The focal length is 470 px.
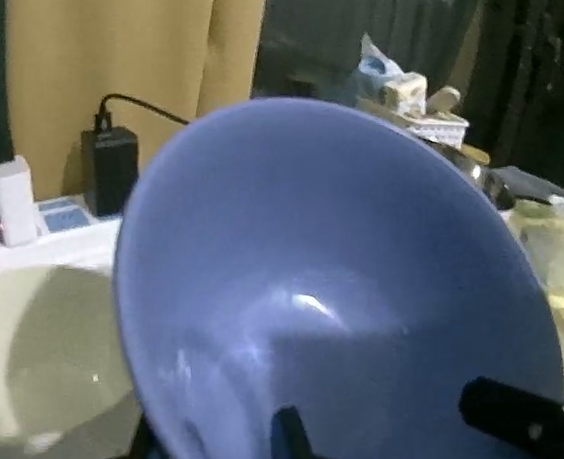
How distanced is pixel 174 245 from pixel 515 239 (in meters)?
0.139

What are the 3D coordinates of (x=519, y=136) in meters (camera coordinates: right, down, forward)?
(0.556, -0.232, 0.984)

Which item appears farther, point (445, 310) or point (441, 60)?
point (441, 60)

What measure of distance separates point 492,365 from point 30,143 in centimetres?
36.3

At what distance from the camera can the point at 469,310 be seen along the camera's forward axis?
19.1 cm

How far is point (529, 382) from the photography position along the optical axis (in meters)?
0.158

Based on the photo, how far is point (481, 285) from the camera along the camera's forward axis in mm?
190

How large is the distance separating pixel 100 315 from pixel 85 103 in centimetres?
20.8

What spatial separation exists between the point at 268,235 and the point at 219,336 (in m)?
0.046

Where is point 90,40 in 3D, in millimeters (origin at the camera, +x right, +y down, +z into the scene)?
(-142, -154, 327)

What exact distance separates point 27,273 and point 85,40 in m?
0.202

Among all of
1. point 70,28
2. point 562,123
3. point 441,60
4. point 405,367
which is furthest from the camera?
point 441,60

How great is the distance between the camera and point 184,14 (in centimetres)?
35.7

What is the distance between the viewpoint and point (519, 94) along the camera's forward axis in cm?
93.5

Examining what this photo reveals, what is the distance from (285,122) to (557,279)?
0.250m

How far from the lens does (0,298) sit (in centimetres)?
21.1

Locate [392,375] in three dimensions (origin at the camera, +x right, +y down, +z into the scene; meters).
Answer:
(0.049, 0.060, 0.190)

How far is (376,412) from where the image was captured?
0.178 m

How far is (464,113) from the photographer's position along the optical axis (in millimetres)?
1139

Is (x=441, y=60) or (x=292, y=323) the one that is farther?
(x=441, y=60)

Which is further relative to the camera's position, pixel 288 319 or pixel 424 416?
pixel 288 319

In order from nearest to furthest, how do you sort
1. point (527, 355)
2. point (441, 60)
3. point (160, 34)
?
point (527, 355), point (160, 34), point (441, 60)

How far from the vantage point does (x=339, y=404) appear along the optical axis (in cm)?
17.9
